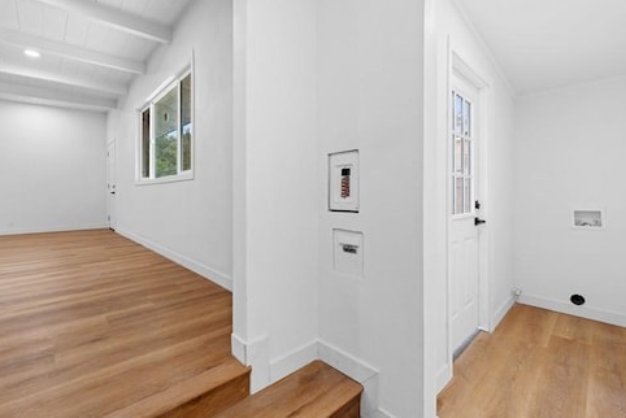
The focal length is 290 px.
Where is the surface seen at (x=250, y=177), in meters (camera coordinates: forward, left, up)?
(1.48, 0.32, 0.16)

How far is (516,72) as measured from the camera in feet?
9.13

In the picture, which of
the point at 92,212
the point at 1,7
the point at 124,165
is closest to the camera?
the point at 1,7

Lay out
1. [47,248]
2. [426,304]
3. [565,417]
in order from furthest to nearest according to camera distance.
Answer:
[47,248] > [565,417] > [426,304]

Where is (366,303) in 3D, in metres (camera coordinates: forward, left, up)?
(1.56, -0.28, -0.48)

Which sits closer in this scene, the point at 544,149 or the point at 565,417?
the point at 565,417

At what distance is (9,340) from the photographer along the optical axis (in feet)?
5.52

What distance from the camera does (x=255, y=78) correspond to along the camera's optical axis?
1.47 metres

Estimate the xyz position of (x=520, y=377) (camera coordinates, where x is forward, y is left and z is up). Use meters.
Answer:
(2.01, -1.36, -1.10)

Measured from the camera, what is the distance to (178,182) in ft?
11.1

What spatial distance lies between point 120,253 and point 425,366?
4142 mm

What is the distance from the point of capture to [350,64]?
157cm

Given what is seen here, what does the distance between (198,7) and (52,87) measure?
458cm

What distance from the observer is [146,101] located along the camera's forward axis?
14.4ft

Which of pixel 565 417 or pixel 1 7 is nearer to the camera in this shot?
pixel 565 417

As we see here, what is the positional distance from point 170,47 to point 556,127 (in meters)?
4.45

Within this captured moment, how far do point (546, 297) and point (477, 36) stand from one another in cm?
272

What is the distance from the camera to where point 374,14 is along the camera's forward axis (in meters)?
1.45

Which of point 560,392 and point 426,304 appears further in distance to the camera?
point 560,392

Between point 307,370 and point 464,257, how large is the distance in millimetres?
1431

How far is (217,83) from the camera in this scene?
2.56 meters

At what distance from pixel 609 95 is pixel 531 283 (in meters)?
1.98

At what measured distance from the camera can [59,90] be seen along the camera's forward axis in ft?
18.0
